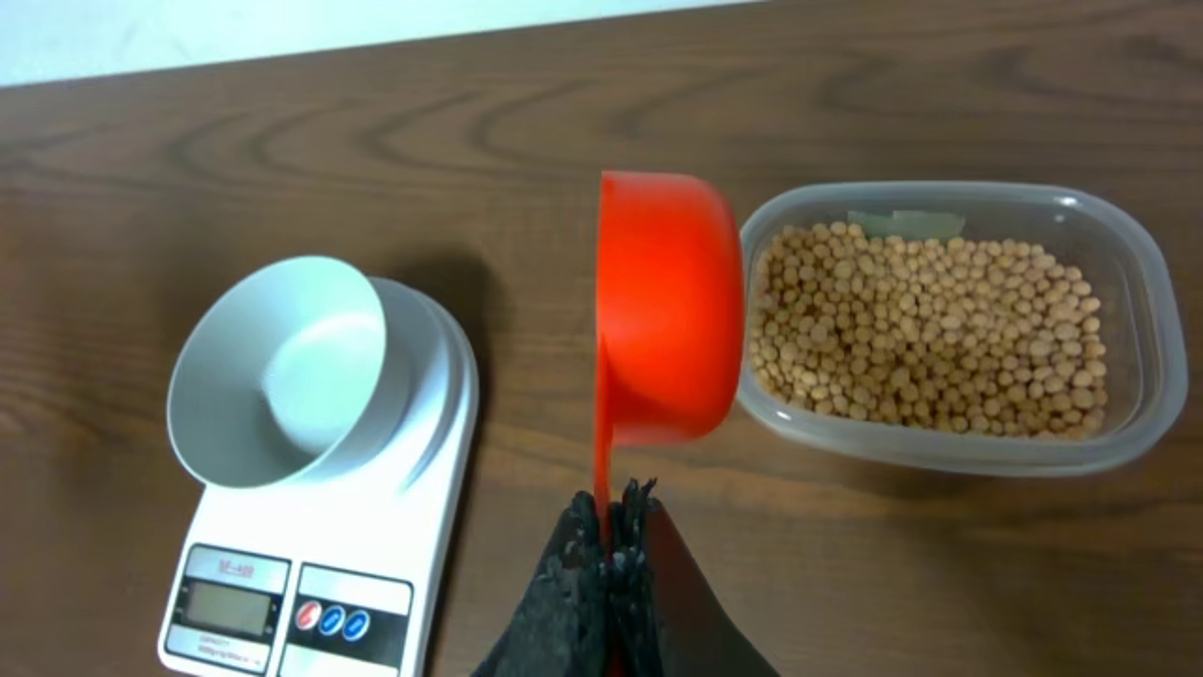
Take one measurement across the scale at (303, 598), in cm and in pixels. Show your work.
Actual size ≈ 12.6 cm
Edge pixels: (183, 463), (461, 476)
Size in the image = sqrt((461 - 183)^2 + (476 - 463)^2) = 278 px
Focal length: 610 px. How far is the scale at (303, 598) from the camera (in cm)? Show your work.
Depth = focal length * actual size / size in the image = 610 * 12.6 / 278 = 27.6 cm
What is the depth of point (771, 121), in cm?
38.2
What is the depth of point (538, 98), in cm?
43.8
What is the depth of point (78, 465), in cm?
40.1
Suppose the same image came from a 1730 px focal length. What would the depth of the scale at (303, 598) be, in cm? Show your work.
Depth = focal length * actual size / size in the image = 1730 * 12.6 / 278 = 78.4 cm
